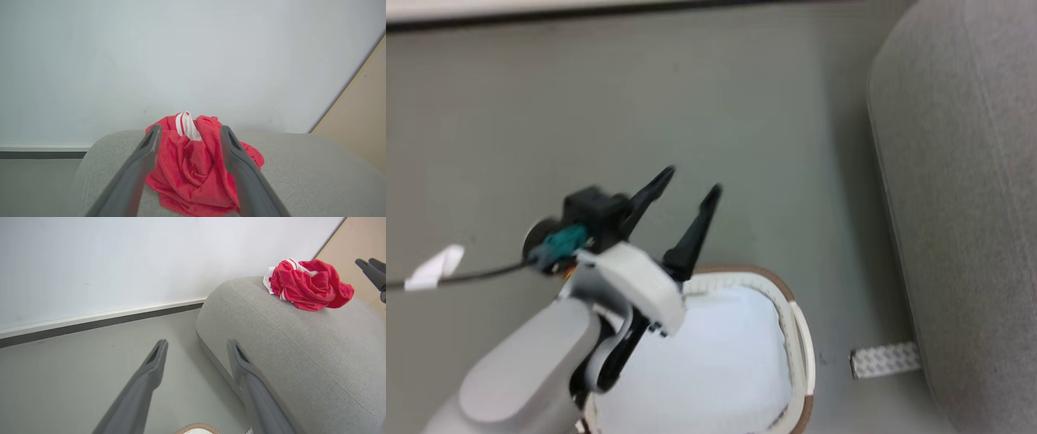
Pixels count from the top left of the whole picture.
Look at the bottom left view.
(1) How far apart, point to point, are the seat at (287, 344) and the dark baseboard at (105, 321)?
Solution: roughly 25.3 inches
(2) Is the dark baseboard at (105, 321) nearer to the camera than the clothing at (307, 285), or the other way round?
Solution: the clothing
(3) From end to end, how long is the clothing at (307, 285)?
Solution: roughly 8.6 inches
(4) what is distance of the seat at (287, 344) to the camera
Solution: roughly 14.3 inches
